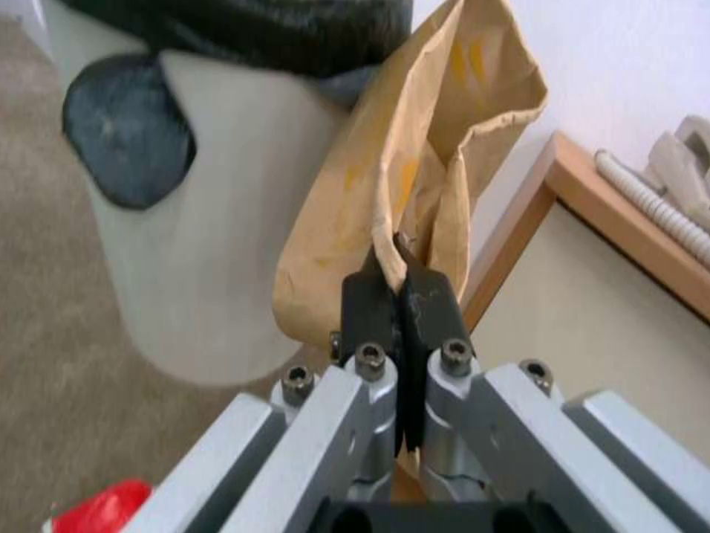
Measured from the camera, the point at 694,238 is 0.26 m away.
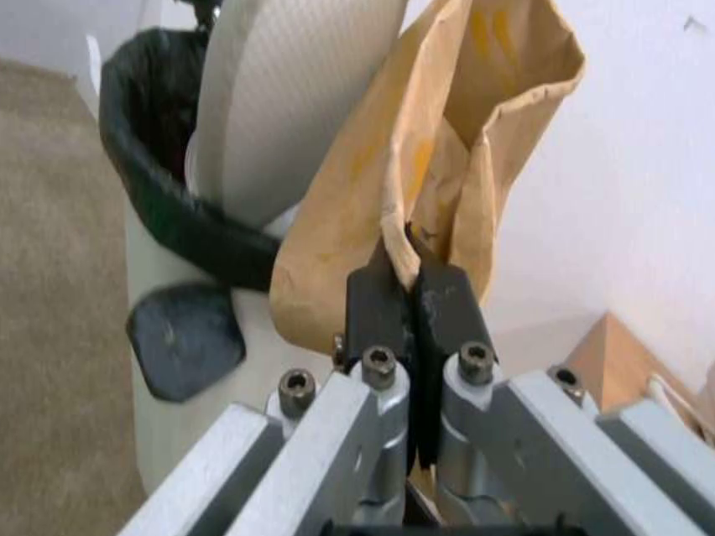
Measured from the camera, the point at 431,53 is 0.14 m away.
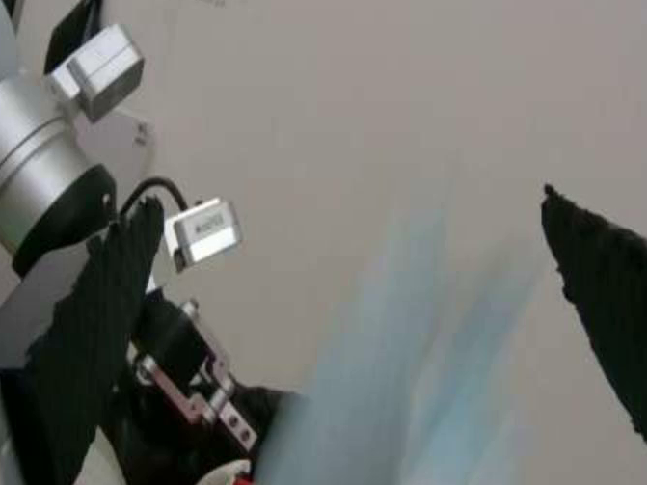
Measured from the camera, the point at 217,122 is 0.90 m away.
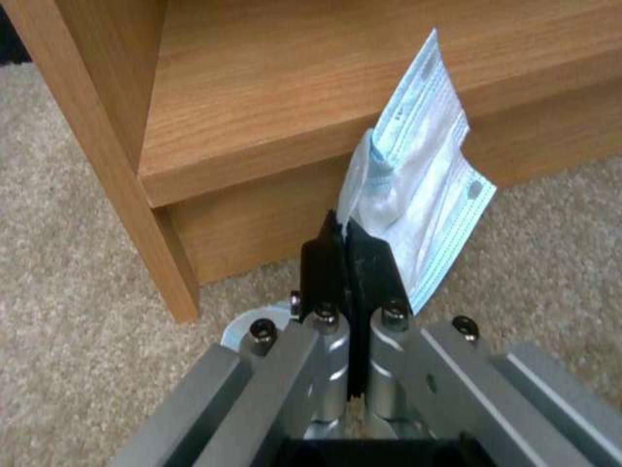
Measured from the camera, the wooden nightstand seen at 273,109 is 0.14 m away.
